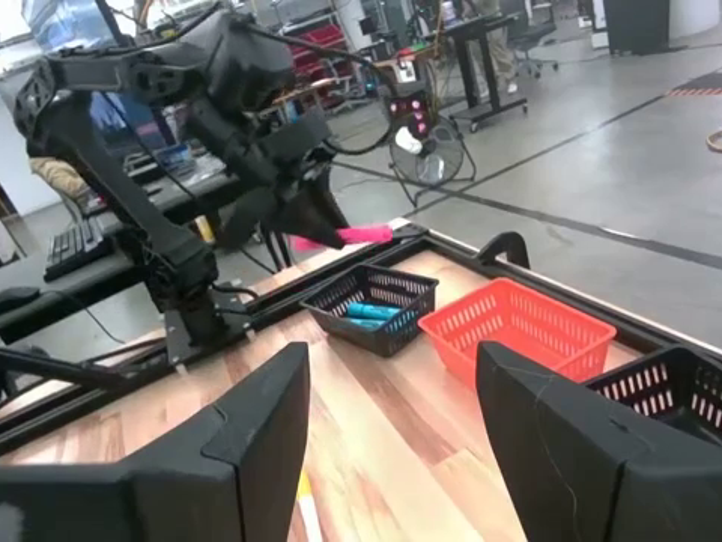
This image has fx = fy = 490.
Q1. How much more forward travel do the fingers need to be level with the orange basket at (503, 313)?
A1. About 15.0 inches.

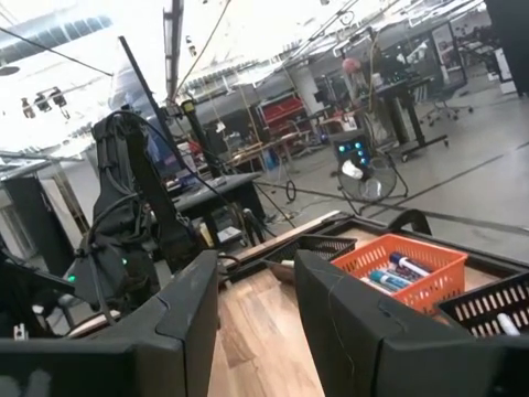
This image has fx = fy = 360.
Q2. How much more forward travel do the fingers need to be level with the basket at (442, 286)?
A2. About 10.0 inches.

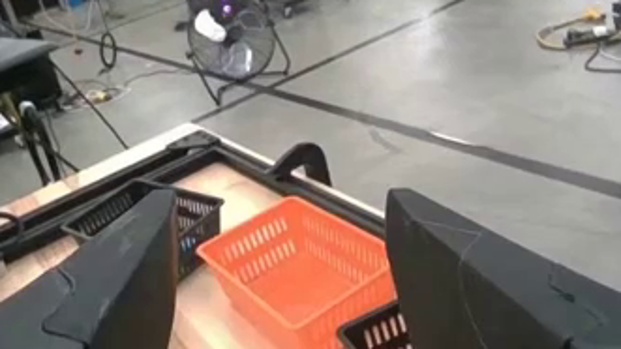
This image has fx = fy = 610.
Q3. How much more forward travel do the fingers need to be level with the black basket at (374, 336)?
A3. About 9.4 inches.

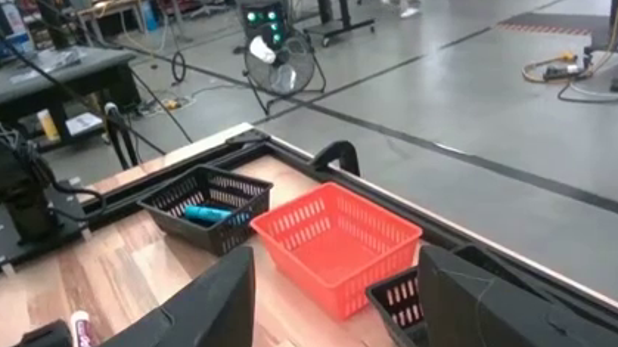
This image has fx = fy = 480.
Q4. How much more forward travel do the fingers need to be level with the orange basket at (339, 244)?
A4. About 15.0 inches.

